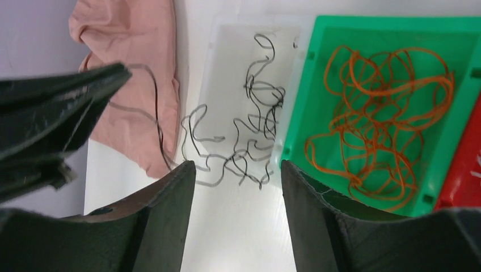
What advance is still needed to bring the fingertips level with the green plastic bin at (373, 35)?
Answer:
4.3 inches
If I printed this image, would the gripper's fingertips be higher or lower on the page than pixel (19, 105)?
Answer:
Lower
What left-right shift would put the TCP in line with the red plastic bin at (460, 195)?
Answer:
Right: 6.0 inches
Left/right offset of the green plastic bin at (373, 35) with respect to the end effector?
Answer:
Right: 4.4 inches
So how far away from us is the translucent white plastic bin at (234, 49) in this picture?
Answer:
12.5 inches
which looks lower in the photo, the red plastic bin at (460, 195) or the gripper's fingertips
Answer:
The red plastic bin at (460, 195)
